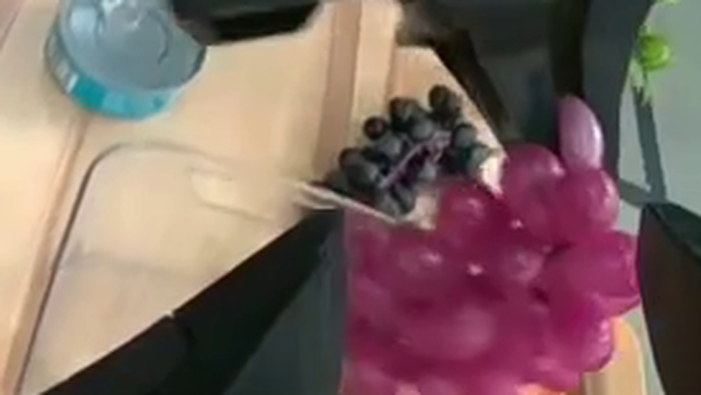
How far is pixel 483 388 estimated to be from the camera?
0.652 ft

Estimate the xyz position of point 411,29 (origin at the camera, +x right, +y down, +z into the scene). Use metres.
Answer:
(0.016, -0.044, 0.215)

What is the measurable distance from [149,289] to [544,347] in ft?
1.008

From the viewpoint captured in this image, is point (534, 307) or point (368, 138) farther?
point (368, 138)

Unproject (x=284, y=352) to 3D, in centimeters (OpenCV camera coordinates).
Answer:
(-0.6, 1.4, 7.7)

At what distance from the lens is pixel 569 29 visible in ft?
0.690

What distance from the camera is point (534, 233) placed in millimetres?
202

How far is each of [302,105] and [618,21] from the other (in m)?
0.376

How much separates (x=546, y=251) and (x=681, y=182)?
2.215m

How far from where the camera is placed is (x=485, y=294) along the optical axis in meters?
0.200

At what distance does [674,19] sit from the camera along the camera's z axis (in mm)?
2627

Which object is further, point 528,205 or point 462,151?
point 462,151

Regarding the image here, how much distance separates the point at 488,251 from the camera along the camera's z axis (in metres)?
0.202

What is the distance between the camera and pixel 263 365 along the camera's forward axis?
7.1cm

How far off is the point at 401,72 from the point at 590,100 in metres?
0.423

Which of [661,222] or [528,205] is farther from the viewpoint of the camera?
[528,205]

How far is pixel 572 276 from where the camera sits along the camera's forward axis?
195mm

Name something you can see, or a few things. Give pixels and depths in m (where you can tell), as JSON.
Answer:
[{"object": "grapes", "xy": [490, 284], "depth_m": 0.200}, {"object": "clear bin", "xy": [144, 258]}]
